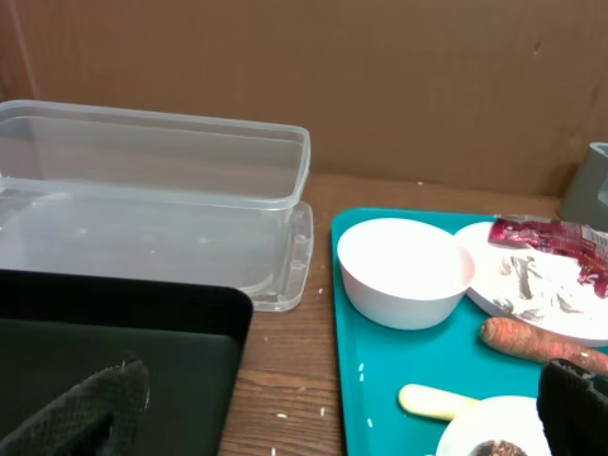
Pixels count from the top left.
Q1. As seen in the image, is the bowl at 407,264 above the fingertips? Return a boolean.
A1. True.

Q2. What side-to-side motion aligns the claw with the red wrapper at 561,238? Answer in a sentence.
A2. Centering the tool tip on the red wrapper at 561,238 calls for a sideways translation of 23.1 cm right.

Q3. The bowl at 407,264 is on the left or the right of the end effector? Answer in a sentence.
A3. Aligning the TCP with the bowl at 407,264 requires a shift to the right.

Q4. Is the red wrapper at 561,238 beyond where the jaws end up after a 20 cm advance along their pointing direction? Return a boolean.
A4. true

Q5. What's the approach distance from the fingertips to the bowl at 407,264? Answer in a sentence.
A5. Moving straight along its axis, the tool tip reaches the level of the bowl at 407,264 after 27.0 cm.

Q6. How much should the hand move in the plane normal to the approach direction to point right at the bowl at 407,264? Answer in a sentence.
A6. Aligning the claw with the bowl at 407,264 in the gripper frame takes 6.0 cm right and 13.2 cm down.

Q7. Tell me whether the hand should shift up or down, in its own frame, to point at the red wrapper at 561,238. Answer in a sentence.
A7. To aim directly at the red wrapper at 561,238, the end effector must shift, in its own frame, down.

